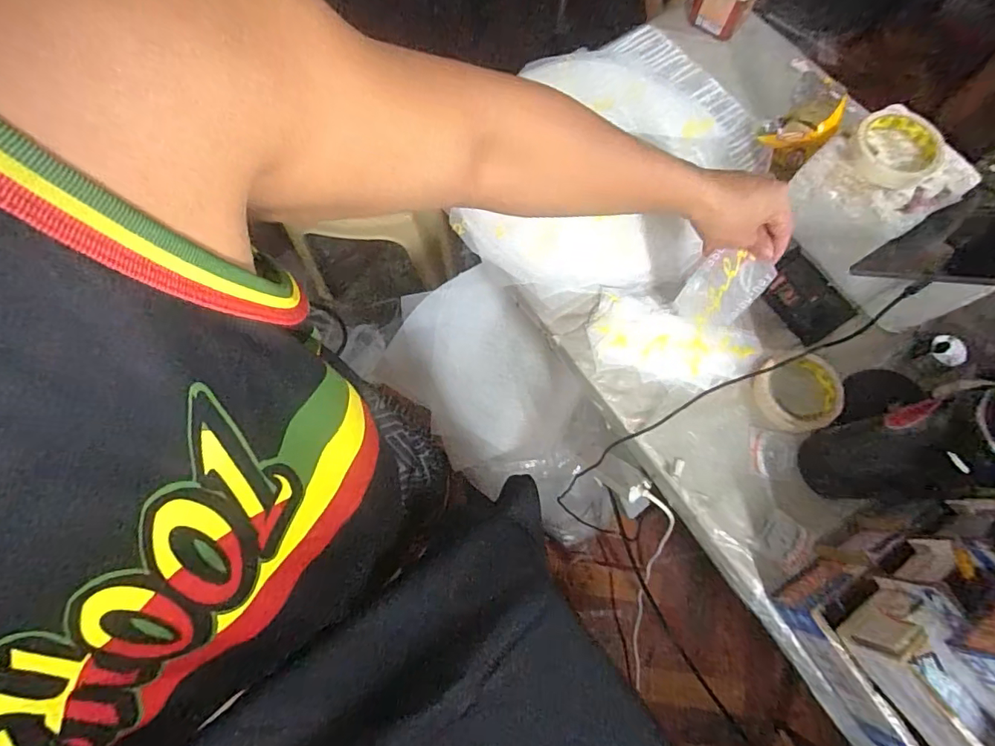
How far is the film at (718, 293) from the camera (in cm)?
54.2
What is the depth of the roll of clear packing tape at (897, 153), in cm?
55.6
